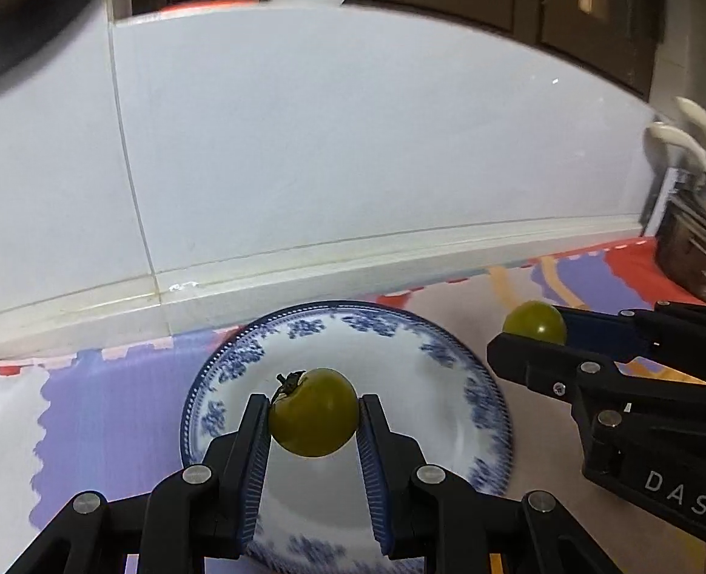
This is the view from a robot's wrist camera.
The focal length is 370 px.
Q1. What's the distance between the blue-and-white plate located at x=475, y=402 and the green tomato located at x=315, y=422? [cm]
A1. ~17.9 centimeters

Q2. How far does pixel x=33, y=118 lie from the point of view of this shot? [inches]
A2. ~5.9 inches

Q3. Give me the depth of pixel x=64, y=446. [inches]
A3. ~7.3 inches

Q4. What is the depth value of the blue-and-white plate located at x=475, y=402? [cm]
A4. ~24.6 centimeters

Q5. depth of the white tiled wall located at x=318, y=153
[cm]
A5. ~25.2 centimeters

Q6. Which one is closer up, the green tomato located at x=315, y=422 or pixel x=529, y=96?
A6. the green tomato located at x=315, y=422

